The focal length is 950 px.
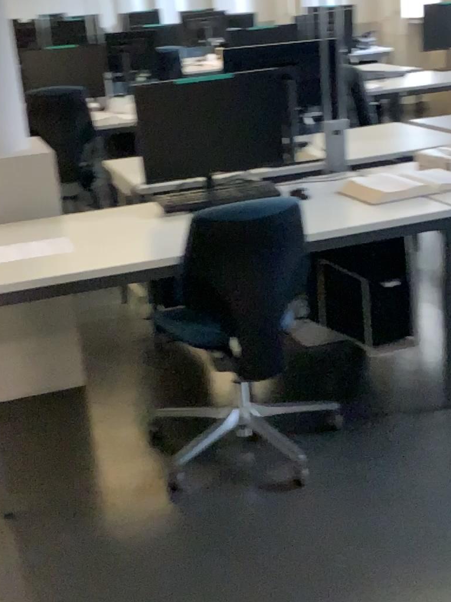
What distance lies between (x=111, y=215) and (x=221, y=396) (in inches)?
30.8

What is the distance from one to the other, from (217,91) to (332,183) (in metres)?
0.55

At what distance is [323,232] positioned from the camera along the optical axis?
10.1 feet

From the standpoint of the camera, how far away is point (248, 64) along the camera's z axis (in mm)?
4075

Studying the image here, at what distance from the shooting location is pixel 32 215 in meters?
3.55

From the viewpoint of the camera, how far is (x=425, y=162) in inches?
150

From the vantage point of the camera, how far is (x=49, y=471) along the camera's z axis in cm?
316

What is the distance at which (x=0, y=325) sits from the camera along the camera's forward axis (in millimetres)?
3736

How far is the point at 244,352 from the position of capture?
296 centimetres

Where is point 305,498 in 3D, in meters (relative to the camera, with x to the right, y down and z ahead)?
(0.24, 0.59, 2.87)

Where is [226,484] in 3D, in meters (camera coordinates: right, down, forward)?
(0.00, 0.57, 2.97)

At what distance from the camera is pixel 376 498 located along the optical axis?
2830 millimetres

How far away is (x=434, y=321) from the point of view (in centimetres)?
336

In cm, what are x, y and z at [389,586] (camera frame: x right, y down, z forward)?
(42, 72, 242)
